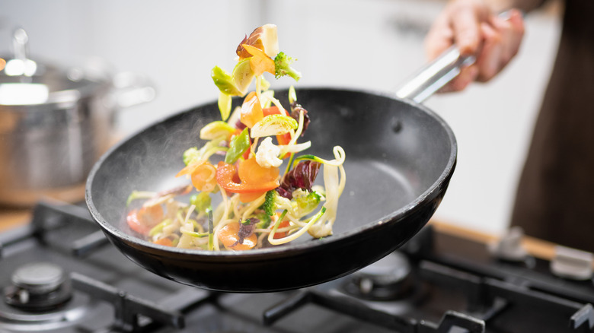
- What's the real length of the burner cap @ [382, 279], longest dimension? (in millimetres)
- ~62 mm
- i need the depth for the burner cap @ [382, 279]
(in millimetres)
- ~863 mm
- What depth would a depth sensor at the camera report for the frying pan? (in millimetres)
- ~771 mm
